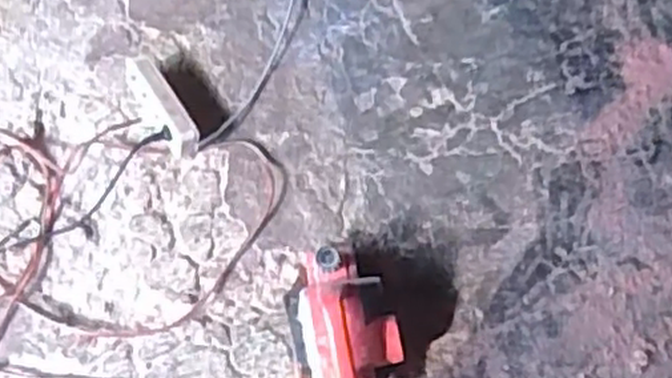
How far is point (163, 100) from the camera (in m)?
1.432
